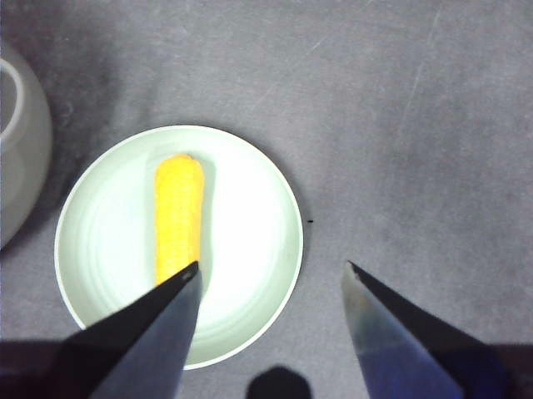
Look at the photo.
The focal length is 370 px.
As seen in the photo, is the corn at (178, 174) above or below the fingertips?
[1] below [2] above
2
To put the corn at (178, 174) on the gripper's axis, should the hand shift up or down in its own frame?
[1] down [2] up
1
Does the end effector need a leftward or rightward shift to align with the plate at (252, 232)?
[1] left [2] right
1
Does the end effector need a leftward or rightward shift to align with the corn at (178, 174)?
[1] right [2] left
2
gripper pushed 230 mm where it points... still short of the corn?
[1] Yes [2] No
2
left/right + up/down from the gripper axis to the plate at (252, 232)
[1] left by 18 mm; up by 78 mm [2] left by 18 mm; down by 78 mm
2
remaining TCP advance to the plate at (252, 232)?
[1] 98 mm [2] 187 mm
2
